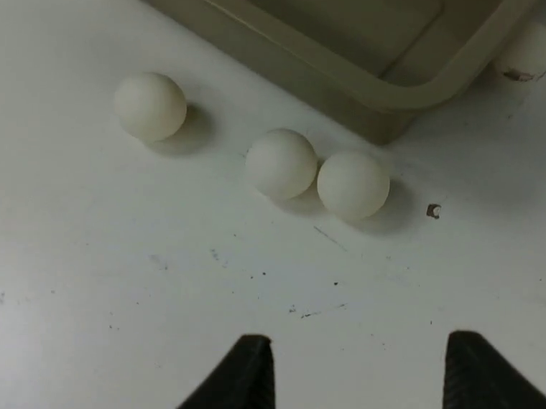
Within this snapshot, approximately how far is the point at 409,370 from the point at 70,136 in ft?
0.782

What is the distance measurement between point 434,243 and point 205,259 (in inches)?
5.07

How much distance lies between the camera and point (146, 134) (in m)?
0.382

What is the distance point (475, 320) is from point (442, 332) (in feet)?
0.065

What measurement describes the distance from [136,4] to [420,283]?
0.267m

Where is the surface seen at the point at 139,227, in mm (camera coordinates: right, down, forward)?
(-74, 13, 373)

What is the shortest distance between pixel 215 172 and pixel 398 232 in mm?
113

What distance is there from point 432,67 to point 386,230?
0.122m

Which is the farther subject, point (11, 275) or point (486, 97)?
point (486, 97)

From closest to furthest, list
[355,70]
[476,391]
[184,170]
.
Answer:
[476,391] → [355,70] → [184,170]

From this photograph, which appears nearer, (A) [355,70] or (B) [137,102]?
(A) [355,70]

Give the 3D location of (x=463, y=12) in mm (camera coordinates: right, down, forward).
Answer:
(131, -132, 440)

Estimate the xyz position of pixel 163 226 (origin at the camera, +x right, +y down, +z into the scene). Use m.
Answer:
(-0.061, 0.012, 0.373)

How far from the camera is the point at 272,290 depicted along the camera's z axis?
353 millimetres

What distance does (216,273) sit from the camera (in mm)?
359

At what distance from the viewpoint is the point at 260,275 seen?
0.358 metres

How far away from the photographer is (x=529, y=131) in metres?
0.401

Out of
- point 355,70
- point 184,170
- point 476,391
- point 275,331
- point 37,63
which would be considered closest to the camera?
point 476,391

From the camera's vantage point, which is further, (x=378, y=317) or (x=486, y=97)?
(x=486, y=97)

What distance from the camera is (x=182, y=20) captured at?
43.1 centimetres

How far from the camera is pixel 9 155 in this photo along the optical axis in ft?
1.303

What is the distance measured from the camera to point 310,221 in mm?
373

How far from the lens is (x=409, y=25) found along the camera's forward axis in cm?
43.6
